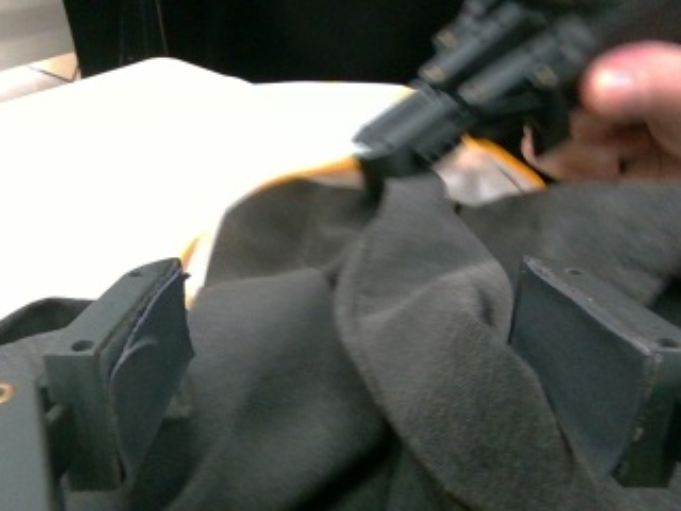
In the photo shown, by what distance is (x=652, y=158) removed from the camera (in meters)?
0.213

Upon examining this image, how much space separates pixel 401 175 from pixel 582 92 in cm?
7.2

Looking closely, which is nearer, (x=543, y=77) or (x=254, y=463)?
(x=254, y=463)

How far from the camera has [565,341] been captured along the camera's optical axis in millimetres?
84

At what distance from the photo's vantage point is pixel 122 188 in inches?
13.03

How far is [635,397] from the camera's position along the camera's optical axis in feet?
0.228

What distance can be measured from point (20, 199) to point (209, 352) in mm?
262

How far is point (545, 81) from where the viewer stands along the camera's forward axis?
17.0 cm

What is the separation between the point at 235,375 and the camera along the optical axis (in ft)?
0.411

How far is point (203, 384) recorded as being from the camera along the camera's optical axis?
12.1 cm

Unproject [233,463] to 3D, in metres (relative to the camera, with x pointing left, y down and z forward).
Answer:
(0.026, 0.049, 0.108)

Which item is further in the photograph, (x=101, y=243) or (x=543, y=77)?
(x=101, y=243)

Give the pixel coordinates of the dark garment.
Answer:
(418, 320)

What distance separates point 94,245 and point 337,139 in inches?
9.74

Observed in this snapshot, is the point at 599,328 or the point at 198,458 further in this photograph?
the point at 198,458

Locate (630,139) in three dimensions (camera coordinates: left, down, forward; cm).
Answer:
(-12.3, -4.9, 20.5)

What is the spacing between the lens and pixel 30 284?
25.1 centimetres

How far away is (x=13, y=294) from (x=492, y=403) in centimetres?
26.2
